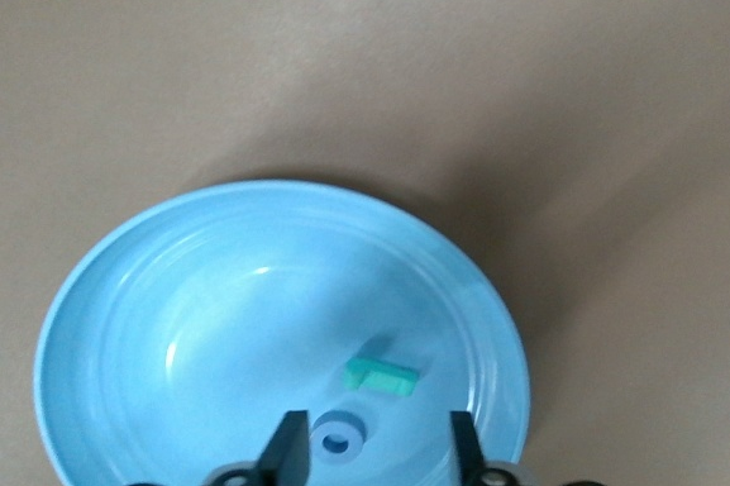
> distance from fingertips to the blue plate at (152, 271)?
10.9cm
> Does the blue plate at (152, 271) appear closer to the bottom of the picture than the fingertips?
no
